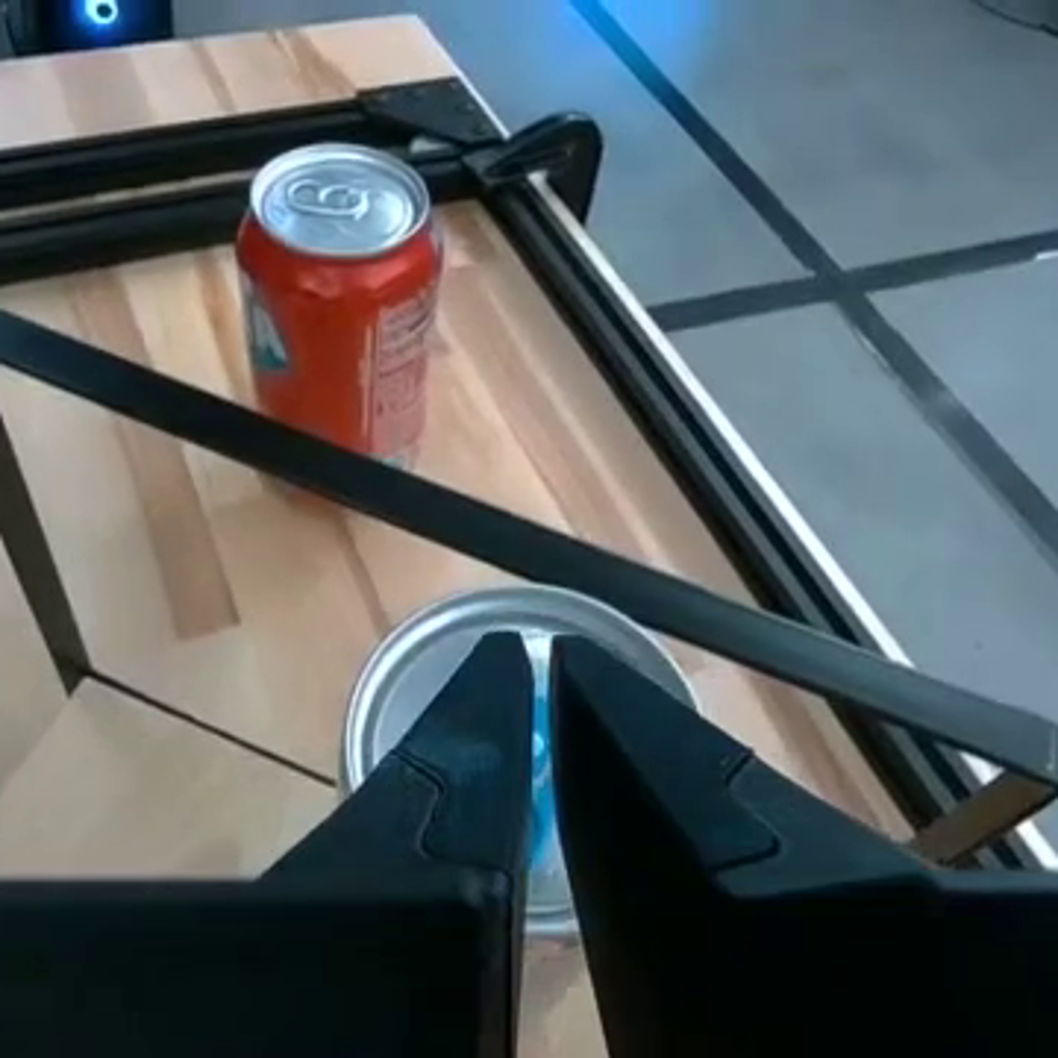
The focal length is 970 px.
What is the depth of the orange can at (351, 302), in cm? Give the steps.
Real size: about 5.8 cm
Opposite edges: (245, 290), (432, 312)
Size in pixels = sqrt((432 - 245)^2 + (312 - 290)^2) = 188 px
Distance = focal length * real size / size in pixels = 970 * 5.8 / 188 = 29.9 cm
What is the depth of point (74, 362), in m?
0.166
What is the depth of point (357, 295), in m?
0.290
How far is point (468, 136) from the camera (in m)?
0.493
